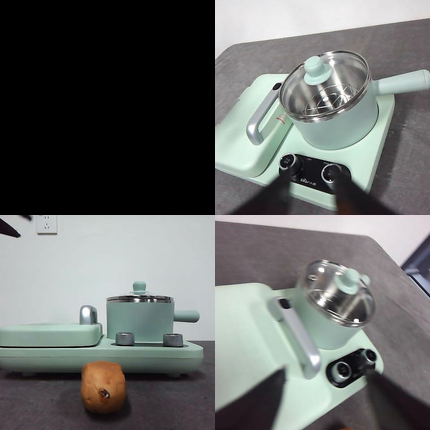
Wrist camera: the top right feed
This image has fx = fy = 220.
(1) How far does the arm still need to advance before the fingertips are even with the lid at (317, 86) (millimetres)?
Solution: 264 millimetres
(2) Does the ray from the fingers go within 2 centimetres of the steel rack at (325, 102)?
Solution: no
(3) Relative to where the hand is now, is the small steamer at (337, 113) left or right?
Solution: right
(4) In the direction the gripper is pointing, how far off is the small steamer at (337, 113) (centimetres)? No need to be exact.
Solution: 20 centimetres
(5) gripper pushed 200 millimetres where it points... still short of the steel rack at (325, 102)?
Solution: yes
